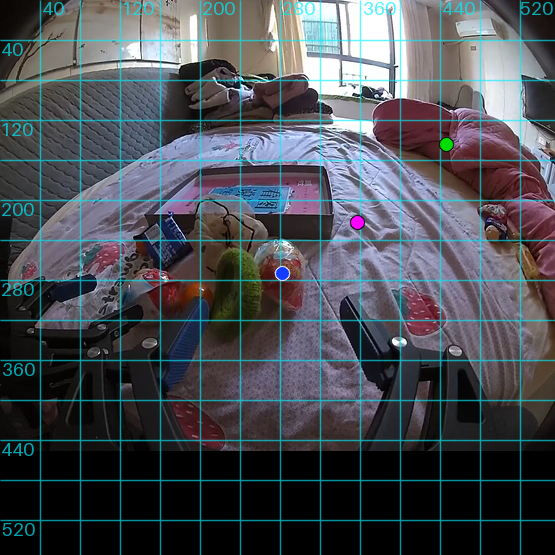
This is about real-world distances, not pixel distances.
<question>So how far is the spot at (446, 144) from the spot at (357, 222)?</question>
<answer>About 25.5 inches</answer>
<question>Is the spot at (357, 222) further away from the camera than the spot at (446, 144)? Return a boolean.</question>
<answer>False</answer>
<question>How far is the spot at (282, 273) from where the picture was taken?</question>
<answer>About 7.1 inches</answer>
